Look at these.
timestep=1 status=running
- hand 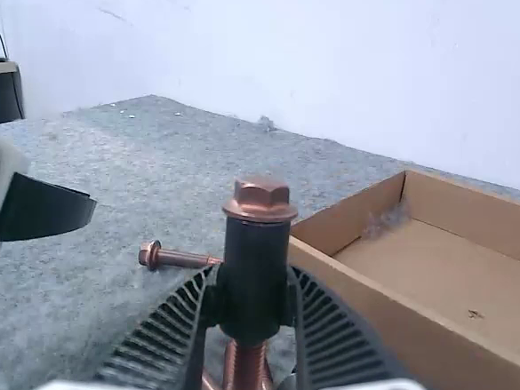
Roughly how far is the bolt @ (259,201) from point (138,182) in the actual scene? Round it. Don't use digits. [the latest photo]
thirty-three centimetres
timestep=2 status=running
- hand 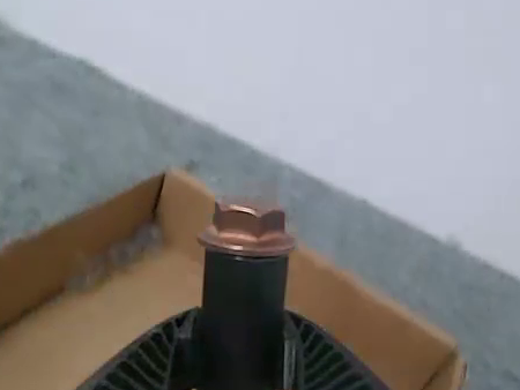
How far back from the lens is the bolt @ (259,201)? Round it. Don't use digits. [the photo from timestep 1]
eleven centimetres
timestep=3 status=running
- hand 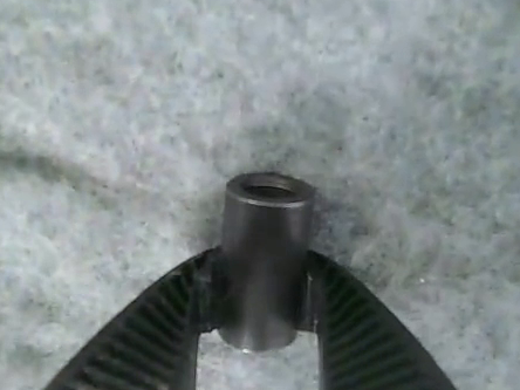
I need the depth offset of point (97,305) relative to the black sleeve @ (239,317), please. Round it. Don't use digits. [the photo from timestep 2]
fifteen centimetres
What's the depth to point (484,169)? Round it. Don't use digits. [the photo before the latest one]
thirty-eight centimetres
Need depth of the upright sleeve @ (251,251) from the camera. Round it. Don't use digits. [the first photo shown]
eleven centimetres
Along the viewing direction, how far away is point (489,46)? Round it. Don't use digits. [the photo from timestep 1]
forty centimetres
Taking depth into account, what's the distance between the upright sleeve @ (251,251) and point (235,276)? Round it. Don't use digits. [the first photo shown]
one centimetre
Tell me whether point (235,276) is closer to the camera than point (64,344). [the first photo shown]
yes
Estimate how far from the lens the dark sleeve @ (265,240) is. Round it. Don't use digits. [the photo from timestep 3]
eleven centimetres
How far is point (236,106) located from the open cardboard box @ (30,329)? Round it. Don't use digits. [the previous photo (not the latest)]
twenty-four centimetres
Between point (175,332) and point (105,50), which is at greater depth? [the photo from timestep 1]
point (105,50)
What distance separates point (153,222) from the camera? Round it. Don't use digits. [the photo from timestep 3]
thirteen centimetres
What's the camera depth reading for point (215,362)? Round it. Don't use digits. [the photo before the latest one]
twelve centimetres
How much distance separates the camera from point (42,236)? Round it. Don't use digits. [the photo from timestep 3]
thirteen centimetres
